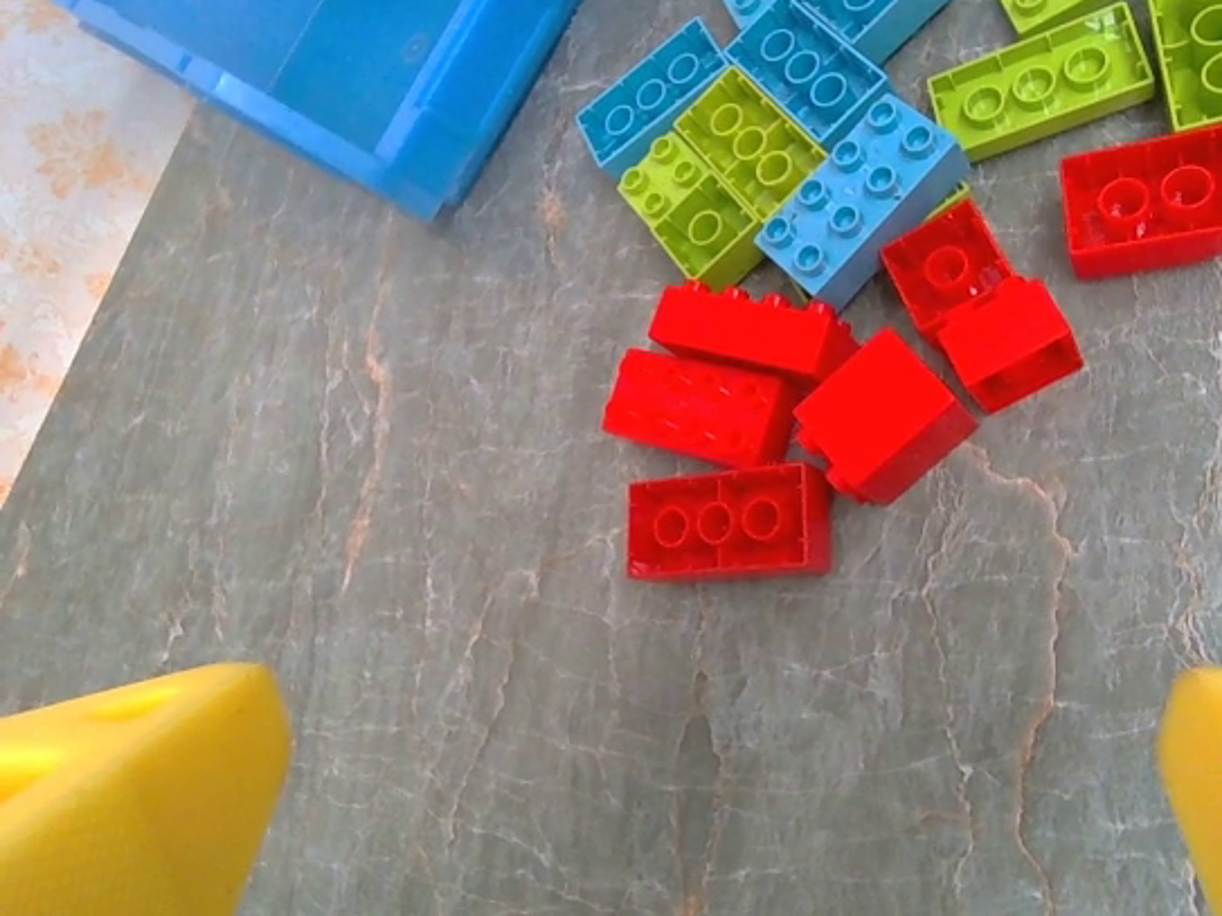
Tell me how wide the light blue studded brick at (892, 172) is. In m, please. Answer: My estimate is 0.033 m.
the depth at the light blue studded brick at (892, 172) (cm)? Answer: 26.5 cm.
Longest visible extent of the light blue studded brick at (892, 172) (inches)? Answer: About 2.4 in.
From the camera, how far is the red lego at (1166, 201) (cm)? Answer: I'd estimate 24.3 cm.
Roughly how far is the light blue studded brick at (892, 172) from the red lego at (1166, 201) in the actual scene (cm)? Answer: I get 7.6 cm.
